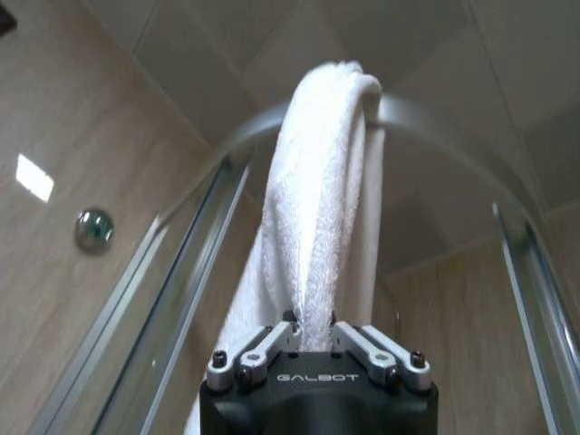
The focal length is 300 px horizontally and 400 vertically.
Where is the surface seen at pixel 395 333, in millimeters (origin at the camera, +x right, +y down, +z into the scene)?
(384, 306, 1109)

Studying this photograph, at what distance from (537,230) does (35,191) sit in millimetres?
1142

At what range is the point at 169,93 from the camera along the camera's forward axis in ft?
3.546

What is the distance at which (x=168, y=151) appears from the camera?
104.8 centimetres

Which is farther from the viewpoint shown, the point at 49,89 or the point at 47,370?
the point at 49,89

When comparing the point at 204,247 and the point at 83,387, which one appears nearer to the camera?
the point at 204,247

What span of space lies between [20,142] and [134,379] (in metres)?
0.670

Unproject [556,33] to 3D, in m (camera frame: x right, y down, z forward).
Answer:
(0.614, -0.334, 0.689)

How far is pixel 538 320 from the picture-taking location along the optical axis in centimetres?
48.7

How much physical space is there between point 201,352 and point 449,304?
84.6cm

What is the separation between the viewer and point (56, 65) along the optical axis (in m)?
0.867

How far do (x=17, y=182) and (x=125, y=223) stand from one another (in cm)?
24.7

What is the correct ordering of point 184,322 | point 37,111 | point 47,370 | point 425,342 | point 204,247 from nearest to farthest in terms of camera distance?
1. point 184,322
2. point 204,247
3. point 47,370
4. point 37,111
5. point 425,342

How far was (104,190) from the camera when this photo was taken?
863 mm

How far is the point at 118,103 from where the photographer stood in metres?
0.966

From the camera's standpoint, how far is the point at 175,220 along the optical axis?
2.877 ft

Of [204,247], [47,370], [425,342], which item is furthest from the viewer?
[425,342]

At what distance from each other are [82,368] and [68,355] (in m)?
0.051

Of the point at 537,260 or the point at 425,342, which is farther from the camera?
the point at 425,342

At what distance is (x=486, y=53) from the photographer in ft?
2.456

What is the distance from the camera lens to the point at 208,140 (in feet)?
3.765

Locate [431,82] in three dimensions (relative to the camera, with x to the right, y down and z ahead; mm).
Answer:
(387, -296, 824)

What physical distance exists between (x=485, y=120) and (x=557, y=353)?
0.551 metres
